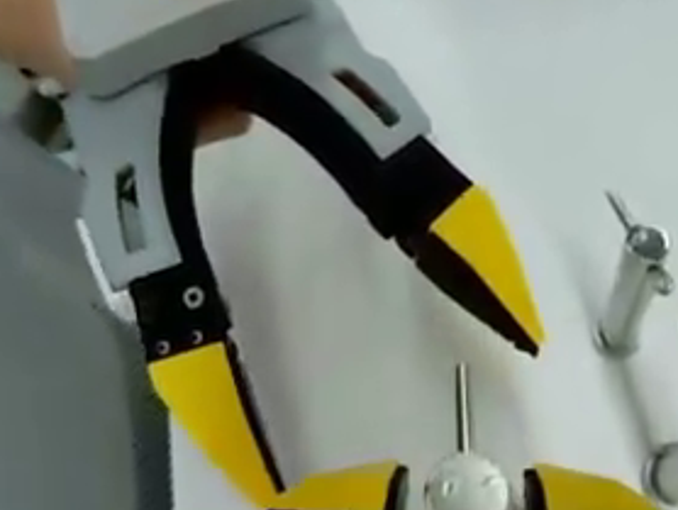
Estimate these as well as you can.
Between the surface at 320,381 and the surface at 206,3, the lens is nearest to the surface at 206,3.
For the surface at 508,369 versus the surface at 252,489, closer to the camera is the surface at 252,489.
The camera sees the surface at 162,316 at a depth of 122 mm.
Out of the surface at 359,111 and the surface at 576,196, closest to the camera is the surface at 359,111.
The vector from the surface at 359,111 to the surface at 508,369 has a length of 106 mm.
